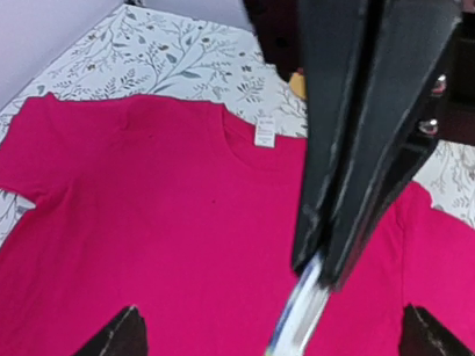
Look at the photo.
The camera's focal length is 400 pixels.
| finger-to-red cloth at (165, 216) gap | 35.3 cm |
